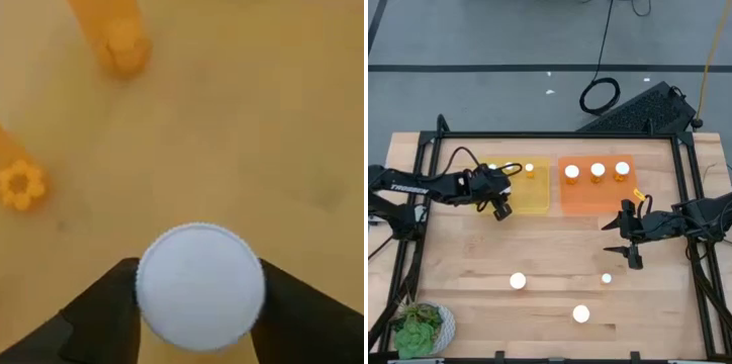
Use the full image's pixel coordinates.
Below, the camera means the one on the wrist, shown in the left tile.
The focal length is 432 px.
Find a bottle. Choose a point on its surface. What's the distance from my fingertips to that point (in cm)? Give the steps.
Where the fingertips would meet: pixel (196, 279), depth ≈ 11.0 cm
Bottle: pixel (201, 287), depth ≈ 8.8 cm
Forward = object depth - fingertip depth = 8.8 - 11.0 = -2.2 cm
Right of the fingertips ≈ -0.1 cm
Down from the fingertips ≈ -0.2 cm
Straight-line distance = √(forward² + right² + down²) = √((-2.2)² + (-0.1)² + (-0.2)²) = 2.2 cm
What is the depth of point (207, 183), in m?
0.158
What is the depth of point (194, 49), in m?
0.175
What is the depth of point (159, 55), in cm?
17.7
